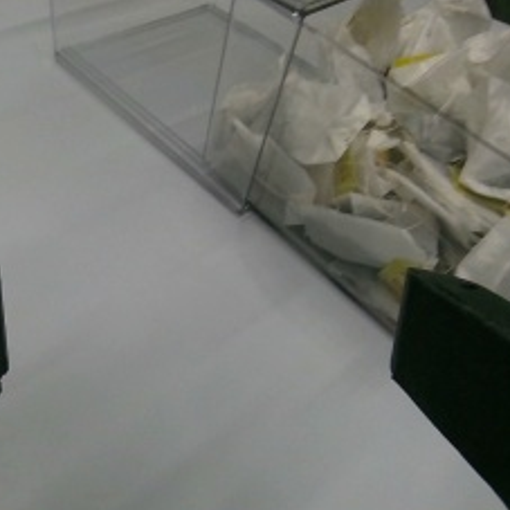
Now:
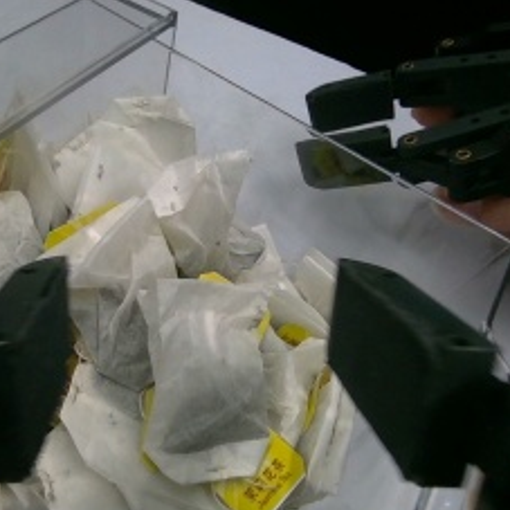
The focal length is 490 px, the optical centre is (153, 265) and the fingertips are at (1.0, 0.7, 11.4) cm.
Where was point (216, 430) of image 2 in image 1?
out of view
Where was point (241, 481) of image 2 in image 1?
out of view
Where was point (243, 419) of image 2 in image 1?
out of view
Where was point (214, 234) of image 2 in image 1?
out of view
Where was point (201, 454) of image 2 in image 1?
[499, 189]
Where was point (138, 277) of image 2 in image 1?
[454, 94]
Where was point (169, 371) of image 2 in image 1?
[487, 132]
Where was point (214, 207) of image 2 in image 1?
out of view
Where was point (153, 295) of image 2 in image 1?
[482, 87]
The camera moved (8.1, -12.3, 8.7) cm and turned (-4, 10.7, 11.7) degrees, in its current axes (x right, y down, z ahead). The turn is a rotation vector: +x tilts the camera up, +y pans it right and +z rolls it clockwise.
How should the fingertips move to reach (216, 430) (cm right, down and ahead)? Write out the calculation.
Same point in image 1: out of view, so can't triangulate
Depth by eye ≈ 13.6 cm
Right of the camera = (x - centre x) × depth / focal length = (216 - 153) × 13.6 / 490 = 1.7 cm
Down from the camera = (y - centre y) × depth / focal length = (430 - 265) × 13.6 / 490 = 4.6 cm
From the fingertips = (right, down, depth) - fingertips = (1.7, 4.6, 13.6) - (1.0, 0.7, 11.4) = (0.7, 3.9, 2.2) cm
Between the fingers? no
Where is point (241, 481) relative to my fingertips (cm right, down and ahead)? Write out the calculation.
Same point in image 1: out of view, so can't triangulate
Depth by eye ≈ 13.5 cm
Right of the camera = (x - centre x) × depth / focal length = (241 - 153) × 13.5 / 490 = 2.4 cm
Down from the camera = (y - centre y) × depth / focal length = (481 - 265) × 13.5 / 490 = 6.0 cm
From the fingertips = (right, down, depth) - fingertips = (2.4, 6.0, 13.5) - (1.0, 0.7, 11.4) = (1.4, 5.3, 2.1) cm
Between the fingers? no
